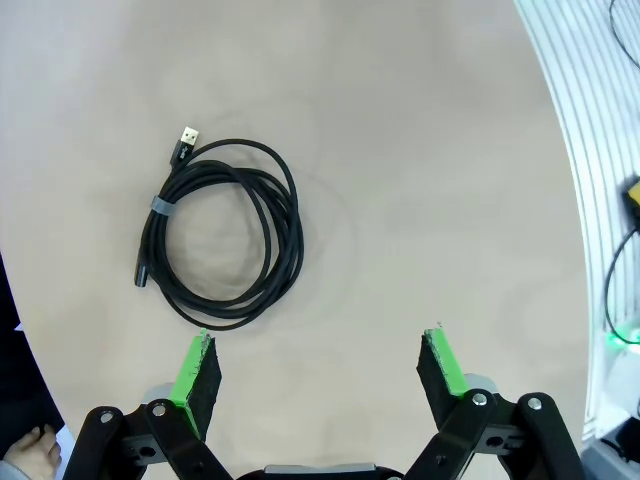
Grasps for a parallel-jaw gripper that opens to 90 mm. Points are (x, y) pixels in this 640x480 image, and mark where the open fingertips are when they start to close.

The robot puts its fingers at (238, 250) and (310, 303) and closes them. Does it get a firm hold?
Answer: Yes

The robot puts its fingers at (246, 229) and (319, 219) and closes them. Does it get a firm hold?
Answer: Yes

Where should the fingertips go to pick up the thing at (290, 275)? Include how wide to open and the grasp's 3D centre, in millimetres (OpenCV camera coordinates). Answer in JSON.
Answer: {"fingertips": [[238, 274], [260, 327]], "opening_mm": 49, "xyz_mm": [-57, 45, 292]}

